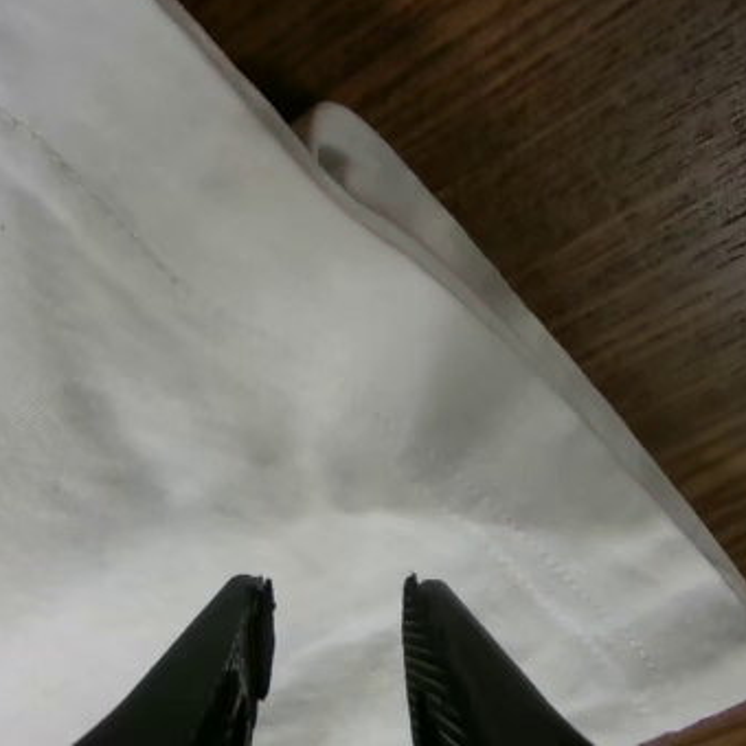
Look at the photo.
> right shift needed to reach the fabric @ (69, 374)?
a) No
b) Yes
a)
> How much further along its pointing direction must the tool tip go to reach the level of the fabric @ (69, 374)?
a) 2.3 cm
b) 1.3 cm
a)
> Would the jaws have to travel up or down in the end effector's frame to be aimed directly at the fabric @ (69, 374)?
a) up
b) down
a)
